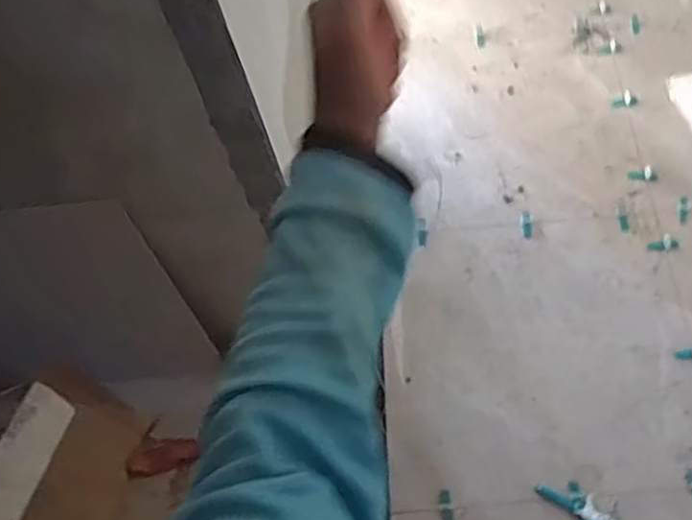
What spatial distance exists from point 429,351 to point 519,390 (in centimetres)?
24.7

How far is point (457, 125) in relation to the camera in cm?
197.4

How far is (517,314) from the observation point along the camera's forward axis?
1.598m

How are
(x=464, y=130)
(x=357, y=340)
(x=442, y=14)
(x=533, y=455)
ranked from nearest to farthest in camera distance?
(x=357, y=340)
(x=533, y=455)
(x=464, y=130)
(x=442, y=14)

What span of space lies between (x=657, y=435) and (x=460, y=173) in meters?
0.912

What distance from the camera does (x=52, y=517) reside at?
1.350 m

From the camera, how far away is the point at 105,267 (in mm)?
1495

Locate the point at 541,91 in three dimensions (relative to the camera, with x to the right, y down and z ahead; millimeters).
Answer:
(606, -508, 2005)

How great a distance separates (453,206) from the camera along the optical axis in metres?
1.817

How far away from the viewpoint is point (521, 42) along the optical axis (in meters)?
2.113

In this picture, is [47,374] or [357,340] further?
[47,374]

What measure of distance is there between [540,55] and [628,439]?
1.267 metres

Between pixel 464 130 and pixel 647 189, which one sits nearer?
pixel 647 189

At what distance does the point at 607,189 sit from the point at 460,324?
0.584 m

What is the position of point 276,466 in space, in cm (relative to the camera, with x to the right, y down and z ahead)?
(-3.6, 10.9, 33.8)

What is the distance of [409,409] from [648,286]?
0.693 meters

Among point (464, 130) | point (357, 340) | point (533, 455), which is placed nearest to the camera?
point (357, 340)

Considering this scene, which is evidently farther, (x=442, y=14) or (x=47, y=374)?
(x=442, y=14)

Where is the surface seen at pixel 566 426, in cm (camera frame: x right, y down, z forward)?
(52.0, 38.8, 141.8)

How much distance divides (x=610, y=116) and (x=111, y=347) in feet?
4.899

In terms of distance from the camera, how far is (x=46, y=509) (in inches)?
53.14

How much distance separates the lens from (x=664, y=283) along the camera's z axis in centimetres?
157.2

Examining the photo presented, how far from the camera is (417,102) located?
202.5 cm
